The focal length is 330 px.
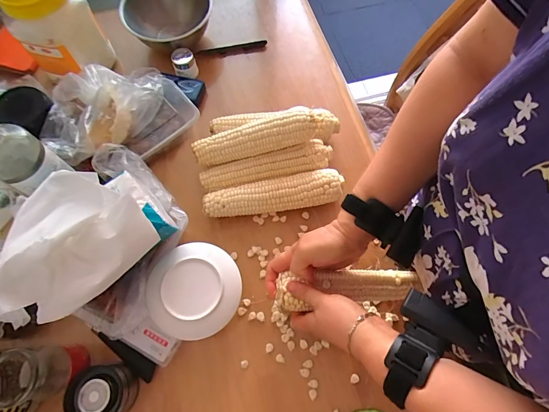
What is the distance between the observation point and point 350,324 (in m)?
0.33

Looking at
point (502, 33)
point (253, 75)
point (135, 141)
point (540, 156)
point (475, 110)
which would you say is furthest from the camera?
point (253, 75)

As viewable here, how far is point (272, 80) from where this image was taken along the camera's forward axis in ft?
2.05

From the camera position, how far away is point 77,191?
1.152ft

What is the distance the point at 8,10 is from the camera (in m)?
0.48

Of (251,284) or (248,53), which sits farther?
(248,53)

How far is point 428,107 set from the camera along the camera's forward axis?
1.095ft

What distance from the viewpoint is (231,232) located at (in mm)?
516

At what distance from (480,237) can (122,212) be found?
32.8 cm

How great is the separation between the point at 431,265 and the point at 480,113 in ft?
0.60

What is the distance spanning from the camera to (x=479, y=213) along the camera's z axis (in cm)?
24.8

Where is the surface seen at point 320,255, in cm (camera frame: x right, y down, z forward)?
(5.2, 5.5, 36.9)

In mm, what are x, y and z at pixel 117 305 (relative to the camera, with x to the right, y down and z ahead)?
(-208, 131, 434)

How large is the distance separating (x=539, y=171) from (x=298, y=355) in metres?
0.36

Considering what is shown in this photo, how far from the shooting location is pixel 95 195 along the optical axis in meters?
0.35

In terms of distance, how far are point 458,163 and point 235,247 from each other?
1.112 feet

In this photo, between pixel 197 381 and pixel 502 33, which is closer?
pixel 502 33

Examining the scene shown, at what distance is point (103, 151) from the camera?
1.541 feet

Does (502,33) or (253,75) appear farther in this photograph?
(253,75)

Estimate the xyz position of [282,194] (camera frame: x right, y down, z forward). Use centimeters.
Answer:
(1.2, -1.7, 49.0)

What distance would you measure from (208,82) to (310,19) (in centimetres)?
25.3

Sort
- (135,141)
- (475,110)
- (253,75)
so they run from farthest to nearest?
(253,75) → (135,141) → (475,110)

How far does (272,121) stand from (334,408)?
406mm
